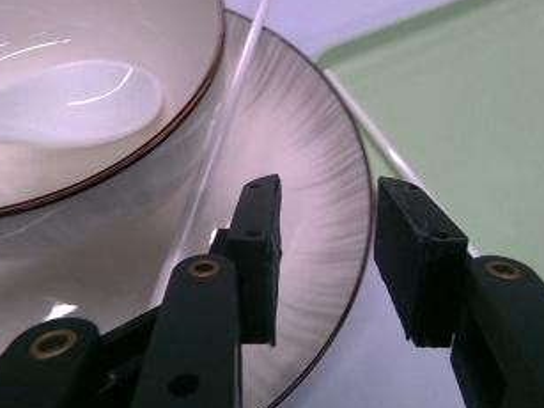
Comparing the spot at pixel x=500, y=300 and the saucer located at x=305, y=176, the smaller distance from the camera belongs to the spot at pixel x=500, y=300.
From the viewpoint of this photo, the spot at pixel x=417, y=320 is 3.0 inches away.
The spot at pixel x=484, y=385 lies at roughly 2.4 inches from the camera.
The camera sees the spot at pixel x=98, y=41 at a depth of 6.1 inches.
